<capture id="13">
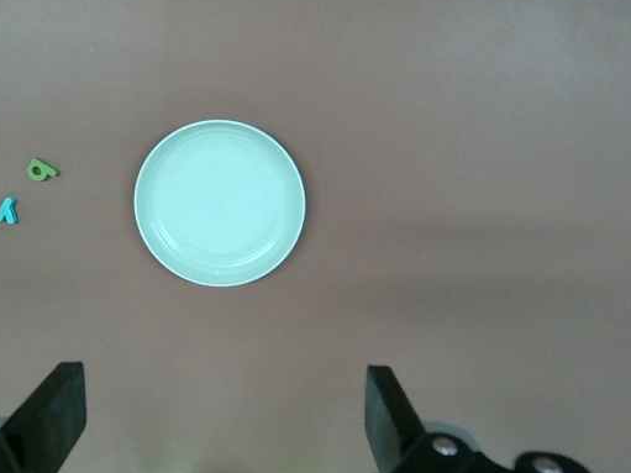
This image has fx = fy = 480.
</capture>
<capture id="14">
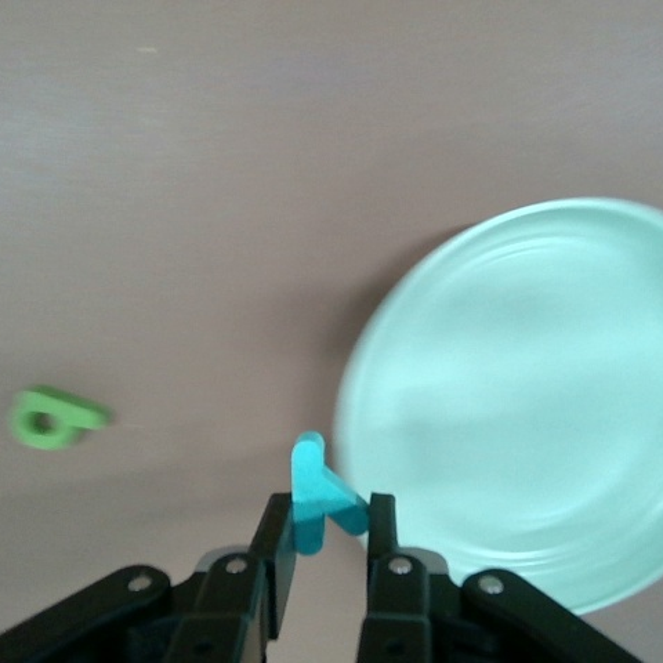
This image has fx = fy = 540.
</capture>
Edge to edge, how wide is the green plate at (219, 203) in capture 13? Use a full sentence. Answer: From the image, the width of the green plate at (219, 203) in capture 13 is estimated at 199 millimeters.
